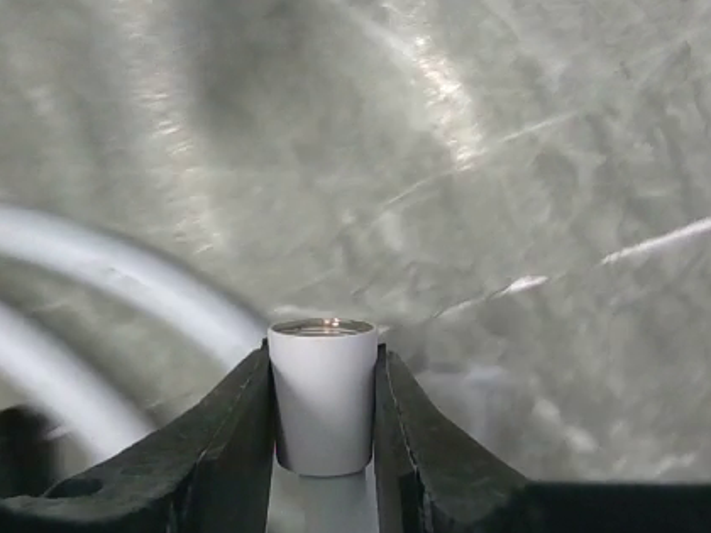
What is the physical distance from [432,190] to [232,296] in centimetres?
5.8

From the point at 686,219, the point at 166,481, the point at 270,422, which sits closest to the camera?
the point at 166,481

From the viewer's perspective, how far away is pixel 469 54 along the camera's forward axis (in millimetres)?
164

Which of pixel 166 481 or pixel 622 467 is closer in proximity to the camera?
pixel 166 481

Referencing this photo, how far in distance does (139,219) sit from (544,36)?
0.366 feet

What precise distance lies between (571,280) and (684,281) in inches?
1.06

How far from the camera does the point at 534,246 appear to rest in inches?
6.48

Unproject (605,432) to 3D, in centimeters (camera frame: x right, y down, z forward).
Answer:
(6.2, 4.1, 16.4)

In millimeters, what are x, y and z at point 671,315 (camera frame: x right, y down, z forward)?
(77, 12, 162)

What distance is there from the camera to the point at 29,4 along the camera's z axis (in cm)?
17.5

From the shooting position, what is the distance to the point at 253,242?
0.172 metres

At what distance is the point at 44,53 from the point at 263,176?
6.8 cm

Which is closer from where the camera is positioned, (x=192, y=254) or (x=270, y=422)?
(x=270, y=422)

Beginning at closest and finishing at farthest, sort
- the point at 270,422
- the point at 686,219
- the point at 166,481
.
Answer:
the point at 166,481 < the point at 270,422 < the point at 686,219

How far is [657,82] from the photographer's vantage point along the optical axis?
0.526ft

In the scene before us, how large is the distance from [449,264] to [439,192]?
18mm

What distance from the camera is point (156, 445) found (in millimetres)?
91

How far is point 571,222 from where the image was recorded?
0.163m

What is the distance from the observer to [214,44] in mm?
171

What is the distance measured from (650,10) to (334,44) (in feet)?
0.250

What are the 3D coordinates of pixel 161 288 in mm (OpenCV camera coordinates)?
(-49, 6, 166)

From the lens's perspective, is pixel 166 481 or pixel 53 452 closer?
pixel 166 481

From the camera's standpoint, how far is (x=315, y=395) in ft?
0.428
